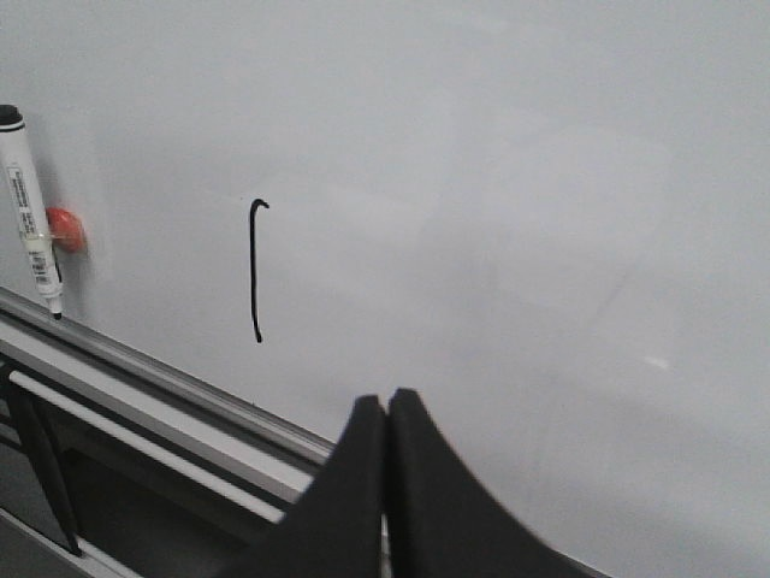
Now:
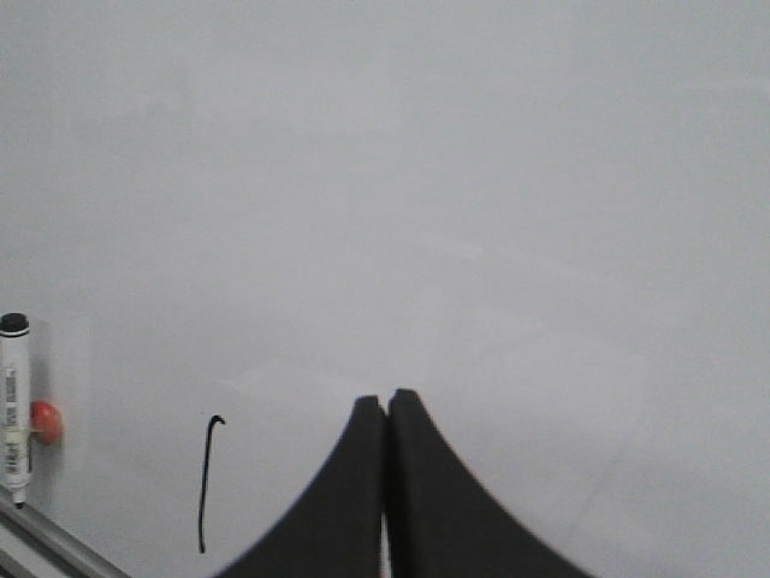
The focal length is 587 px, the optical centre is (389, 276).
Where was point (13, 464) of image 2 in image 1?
[42, 273]
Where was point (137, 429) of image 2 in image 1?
[170, 226]
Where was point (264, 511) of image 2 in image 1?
[322, 292]
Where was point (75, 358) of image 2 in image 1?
[83, 156]
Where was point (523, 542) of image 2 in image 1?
on the gripper
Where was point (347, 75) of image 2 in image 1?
out of view
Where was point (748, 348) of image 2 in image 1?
out of view
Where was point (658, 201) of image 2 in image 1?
out of view
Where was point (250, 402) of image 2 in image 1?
[297, 179]
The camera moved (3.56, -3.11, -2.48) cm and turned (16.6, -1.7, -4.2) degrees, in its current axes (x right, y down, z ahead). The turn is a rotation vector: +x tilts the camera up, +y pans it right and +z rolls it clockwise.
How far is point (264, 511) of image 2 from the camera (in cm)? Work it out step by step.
Same point in image 1: (322, 292)
Lens distortion: small
With the camera's turn undone = (322, 292) rotated by (-16.6, 1.7, 4.2) degrees = (329, 463)
Shift in x = 329 - 264 = 65 px
Pixels from centre = 329 - 389 = -60 px
Depth = (focal length * move right - pixels from centre * move ahead) / shift = (587 * 3.56 - (-60) * (-2.48)) / 65 = (2089.72 - 148.8) / 65 = 1940.92 / 65 = 29.9 cm
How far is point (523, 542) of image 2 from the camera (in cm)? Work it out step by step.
Same point in image 1: it moves with the camera, so can't triangulate
Estimated depth ≈ 6.7 cm
